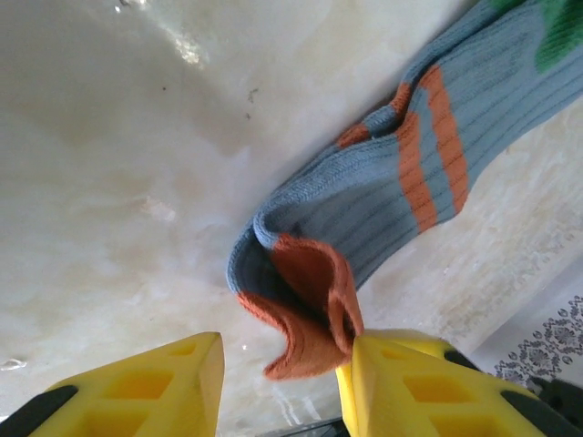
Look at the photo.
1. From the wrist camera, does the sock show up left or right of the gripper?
right
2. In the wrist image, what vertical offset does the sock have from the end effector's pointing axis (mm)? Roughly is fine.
65 up
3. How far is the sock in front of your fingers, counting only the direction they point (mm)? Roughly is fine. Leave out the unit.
75
